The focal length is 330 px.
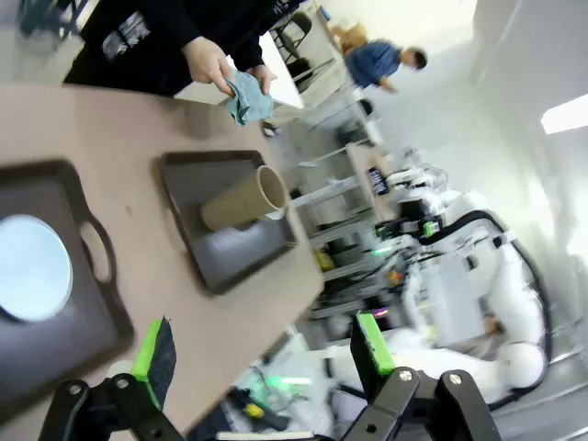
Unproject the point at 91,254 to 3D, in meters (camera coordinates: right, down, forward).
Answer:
(-0.284, 0.039, 0.426)

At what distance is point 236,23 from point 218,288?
56.3cm

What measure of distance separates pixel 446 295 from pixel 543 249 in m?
3.007

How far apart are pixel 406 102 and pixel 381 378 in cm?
505.0

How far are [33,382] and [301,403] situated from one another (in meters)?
0.763

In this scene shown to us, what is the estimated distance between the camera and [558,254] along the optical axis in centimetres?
321.6

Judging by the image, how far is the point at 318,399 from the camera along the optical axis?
2.881ft

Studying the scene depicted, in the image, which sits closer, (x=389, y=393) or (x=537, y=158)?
(x=389, y=393)

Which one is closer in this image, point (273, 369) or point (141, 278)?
point (141, 278)

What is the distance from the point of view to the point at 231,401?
0.717 metres

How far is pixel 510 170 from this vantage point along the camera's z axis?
4.085m

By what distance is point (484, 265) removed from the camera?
417.4 cm

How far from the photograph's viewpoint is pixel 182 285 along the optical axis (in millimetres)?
562

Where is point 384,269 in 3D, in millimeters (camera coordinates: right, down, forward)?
(676, 293, 2237)

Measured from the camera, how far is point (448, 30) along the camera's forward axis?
10.081 feet

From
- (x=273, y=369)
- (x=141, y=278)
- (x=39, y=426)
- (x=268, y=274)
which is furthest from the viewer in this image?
(x=273, y=369)

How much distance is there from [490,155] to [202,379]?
501.1cm

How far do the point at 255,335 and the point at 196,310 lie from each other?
168 millimetres

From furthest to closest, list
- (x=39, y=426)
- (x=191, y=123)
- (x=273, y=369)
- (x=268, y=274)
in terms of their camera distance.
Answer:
(x=273, y=369) → (x=268, y=274) → (x=191, y=123) → (x=39, y=426)

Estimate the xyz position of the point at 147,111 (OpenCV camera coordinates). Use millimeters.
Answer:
(-286, -237, 614)

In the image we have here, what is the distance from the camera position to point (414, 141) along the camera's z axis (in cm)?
464.9

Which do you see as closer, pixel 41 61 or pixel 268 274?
pixel 268 274

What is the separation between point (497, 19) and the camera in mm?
2331
